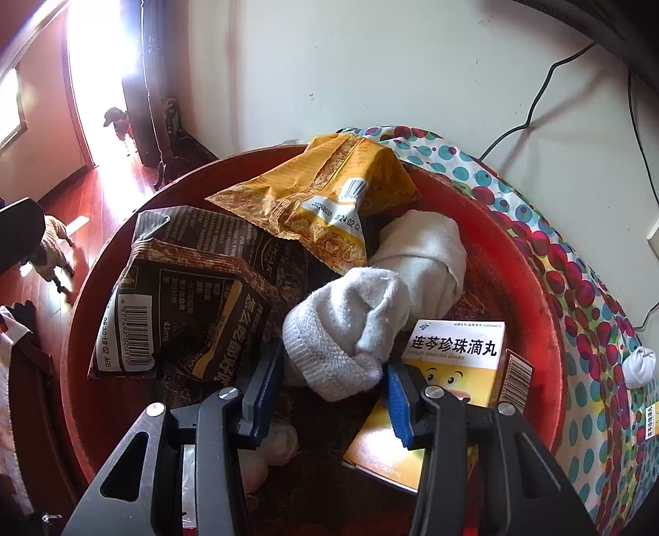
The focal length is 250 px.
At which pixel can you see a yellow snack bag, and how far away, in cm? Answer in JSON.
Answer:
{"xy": [321, 198], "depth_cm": 14.5}

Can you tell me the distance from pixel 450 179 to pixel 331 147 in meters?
0.200

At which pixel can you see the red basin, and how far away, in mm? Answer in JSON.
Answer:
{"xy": [531, 280], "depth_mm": 146}

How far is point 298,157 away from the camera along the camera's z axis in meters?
0.175

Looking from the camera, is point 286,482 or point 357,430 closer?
point 286,482

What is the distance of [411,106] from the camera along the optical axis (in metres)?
0.360

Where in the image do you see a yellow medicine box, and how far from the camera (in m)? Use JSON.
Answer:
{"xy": [457, 351], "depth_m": 0.096}

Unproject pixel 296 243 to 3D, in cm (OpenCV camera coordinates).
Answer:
(-1.8, -2.1, 14.5)

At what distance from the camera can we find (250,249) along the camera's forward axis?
0.126m

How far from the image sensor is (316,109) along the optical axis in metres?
0.530

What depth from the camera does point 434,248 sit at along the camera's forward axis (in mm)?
133

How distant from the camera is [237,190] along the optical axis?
6.15 inches

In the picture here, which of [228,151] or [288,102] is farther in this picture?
[228,151]

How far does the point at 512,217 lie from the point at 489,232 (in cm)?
12.1

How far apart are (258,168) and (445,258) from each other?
7.02 inches

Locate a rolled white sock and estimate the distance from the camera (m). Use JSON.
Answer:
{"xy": [346, 330], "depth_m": 0.094}

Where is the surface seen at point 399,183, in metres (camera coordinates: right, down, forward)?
(0.052, -0.071, 0.172)

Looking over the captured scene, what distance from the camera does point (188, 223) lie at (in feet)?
0.368

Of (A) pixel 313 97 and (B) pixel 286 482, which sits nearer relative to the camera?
(B) pixel 286 482

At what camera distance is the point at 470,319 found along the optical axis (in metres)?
0.163

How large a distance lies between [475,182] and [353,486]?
355mm
